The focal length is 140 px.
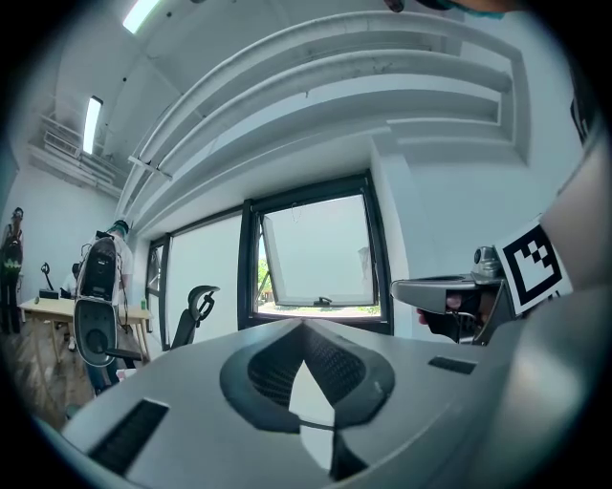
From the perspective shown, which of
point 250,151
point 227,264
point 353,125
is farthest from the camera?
point 227,264

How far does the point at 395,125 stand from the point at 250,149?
0.883m

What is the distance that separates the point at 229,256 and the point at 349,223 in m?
1.061

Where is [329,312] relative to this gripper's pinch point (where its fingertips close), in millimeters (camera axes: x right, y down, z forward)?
(167, 473, 919)

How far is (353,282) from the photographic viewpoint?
983mm

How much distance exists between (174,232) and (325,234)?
2134 mm

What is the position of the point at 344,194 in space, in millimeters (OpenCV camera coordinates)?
(244, -315, 877)

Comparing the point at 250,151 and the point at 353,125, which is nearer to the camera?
the point at 353,125

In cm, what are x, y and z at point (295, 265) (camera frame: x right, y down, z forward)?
(-8.9, 16.7, 111.7)

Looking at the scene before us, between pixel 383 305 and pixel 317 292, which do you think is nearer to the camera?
pixel 383 305

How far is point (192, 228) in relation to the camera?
149.0 centimetres

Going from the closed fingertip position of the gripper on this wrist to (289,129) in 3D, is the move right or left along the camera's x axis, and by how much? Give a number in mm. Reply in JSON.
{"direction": "left", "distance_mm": 108}

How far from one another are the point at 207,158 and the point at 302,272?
1.141m

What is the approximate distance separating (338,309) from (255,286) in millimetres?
639

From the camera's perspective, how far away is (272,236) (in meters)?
1.162

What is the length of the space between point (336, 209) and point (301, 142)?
0.489 meters

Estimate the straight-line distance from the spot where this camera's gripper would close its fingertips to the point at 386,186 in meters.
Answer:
0.602

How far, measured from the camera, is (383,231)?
710mm

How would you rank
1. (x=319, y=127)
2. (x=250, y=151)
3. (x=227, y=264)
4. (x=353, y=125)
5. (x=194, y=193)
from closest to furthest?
1. (x=353, y=125)
2. (x=319, y=127)
3. (x=250, y=151)
4. (x=194, y=193)
5. (x=227, y=264)

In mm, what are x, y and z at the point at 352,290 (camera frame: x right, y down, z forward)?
(332, 341, 990)

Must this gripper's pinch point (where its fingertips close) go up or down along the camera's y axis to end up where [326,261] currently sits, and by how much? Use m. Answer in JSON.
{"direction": "down", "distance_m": 0.074}

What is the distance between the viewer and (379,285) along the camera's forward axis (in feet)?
2.219

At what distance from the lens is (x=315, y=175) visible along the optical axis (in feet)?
2.877

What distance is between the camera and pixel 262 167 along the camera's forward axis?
77.6 centimetres

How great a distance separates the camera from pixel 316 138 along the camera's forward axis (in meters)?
0.654

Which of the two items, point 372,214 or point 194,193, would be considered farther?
point 194,193

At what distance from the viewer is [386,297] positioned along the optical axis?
64.5 cm
